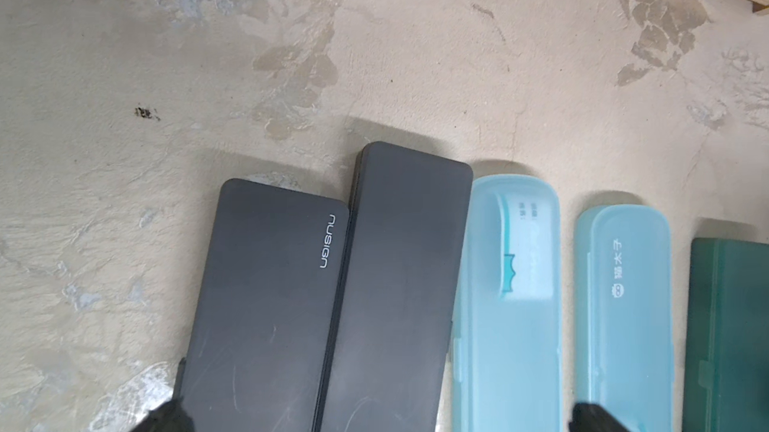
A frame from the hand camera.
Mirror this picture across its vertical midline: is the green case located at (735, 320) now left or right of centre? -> Left
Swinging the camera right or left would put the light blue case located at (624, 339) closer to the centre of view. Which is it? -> Right
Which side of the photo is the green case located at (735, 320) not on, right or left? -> Left
